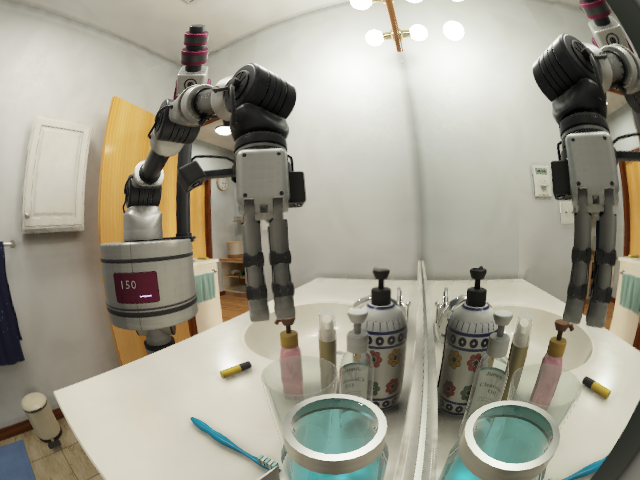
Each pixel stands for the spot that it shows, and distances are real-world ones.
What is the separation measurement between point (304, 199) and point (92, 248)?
176.8 centimetres

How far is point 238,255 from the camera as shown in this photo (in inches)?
168.34

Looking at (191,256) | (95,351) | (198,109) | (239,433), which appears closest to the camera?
(239,433)

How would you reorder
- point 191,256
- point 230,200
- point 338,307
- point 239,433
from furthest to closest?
1. point 230,200
2. point 338,307
3. point 191,256
4. point 239,433

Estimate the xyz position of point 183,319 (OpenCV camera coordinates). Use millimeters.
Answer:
(-427, 249, 689)

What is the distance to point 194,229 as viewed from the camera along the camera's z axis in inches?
151.58

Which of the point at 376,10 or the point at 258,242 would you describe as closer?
the point at 258,242

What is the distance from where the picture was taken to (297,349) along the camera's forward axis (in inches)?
14.29

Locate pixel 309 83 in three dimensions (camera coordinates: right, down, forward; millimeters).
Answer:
(-64, -961, 1356)

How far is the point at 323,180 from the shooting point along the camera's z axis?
4.457ft

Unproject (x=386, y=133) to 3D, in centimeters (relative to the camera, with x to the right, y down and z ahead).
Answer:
(34.6, -55.5, 121.4)

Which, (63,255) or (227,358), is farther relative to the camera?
(63,255)

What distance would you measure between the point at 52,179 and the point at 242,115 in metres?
1.56

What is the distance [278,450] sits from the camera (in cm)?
23.7

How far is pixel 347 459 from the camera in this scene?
11.4cm

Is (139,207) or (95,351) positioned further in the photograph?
(95,351)

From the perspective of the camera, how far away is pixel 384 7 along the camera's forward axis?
1.13 m

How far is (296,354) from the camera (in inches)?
13.85

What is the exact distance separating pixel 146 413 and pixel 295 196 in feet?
1.30

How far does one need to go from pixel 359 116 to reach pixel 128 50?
76.64 inches

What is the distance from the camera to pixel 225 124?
1.121 feet

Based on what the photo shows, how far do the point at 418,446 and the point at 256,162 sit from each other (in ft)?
0.93

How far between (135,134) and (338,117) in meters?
1.35
